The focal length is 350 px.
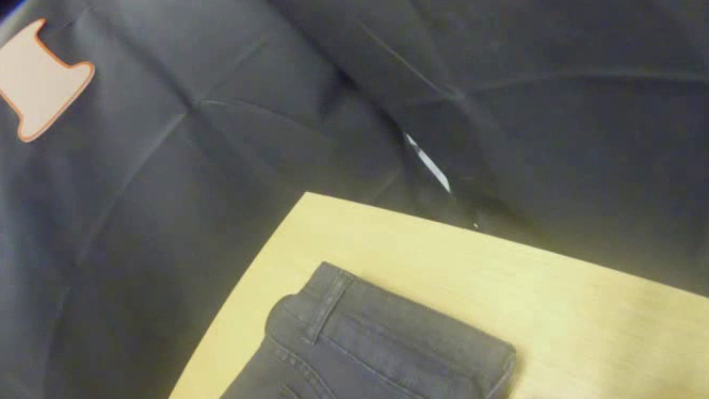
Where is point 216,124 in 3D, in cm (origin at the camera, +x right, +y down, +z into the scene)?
(-24.1, -16.4, 58.3)

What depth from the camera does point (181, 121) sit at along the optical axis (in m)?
0.548

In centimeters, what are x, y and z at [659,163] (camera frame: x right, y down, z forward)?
(31.4, -7.3, 27.4)

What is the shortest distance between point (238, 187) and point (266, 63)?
0.872 ft

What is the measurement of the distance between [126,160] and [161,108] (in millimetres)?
112

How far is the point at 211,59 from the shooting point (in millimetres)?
546

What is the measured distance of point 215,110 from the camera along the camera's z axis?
1.889ft

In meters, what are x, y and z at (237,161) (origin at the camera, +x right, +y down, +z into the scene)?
(-0.211, -0.088, 0.616)

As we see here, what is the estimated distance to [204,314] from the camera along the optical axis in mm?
614

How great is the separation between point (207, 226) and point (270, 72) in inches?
13.23

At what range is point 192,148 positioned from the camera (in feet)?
1.862

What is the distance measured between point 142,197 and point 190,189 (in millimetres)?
91

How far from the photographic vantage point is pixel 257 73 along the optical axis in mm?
598

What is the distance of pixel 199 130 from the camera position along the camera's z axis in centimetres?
56.8

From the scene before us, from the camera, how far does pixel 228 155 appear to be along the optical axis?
60.5cm

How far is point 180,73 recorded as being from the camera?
525 millimetres

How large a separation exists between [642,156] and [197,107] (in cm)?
64.1

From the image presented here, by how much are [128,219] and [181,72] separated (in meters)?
0.295
